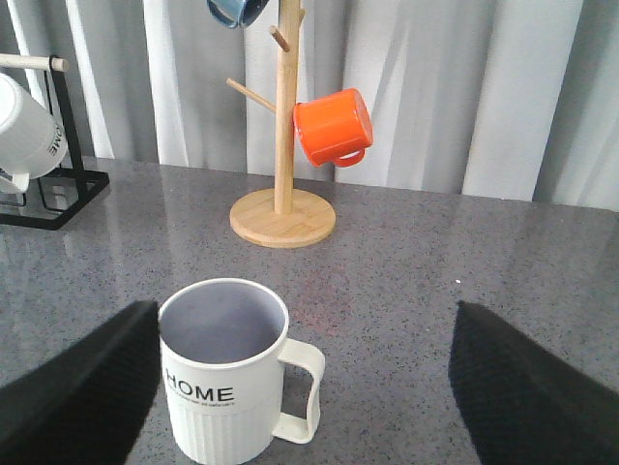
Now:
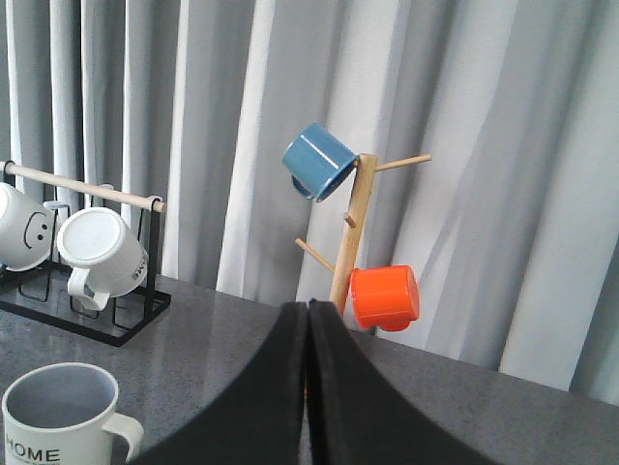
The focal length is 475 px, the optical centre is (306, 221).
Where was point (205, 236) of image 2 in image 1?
[133, 106]
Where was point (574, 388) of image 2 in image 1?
[537, 197]
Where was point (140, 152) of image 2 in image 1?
[31, 13]
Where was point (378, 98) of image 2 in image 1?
out of view
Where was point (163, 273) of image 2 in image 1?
[98, 155]
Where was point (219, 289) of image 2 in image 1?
[162, 162]
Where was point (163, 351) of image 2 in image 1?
[108, 227]
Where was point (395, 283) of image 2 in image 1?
[342, 109]
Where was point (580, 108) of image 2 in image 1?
out of view
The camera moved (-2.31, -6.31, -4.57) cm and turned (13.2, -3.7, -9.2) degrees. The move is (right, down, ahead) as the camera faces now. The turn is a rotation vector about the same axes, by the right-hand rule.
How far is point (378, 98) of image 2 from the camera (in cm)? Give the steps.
In image 1: out of view, so can't triangulate
Depth by eye ~ 62.8 cm
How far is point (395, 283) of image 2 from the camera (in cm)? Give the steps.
In image 1: (342, 109)
Lens distortion: small
Without the rotation = (342, 109) rotated by (-13.2, 3.7, 9.2) degrees = (380, 229)
Shift in y = 229 - 283 = -54 px
Pixels from centre = 229 - 221 = 8 px
Depth = (focal length * move down - pixels from centre * move ahead) / shift = (475 * (-6.31) - 8 * (-4.57)) / (-54) = (-2997.25 - (-36.56)) / (-54) = -2960.69 / (-54) = 54.8 cm
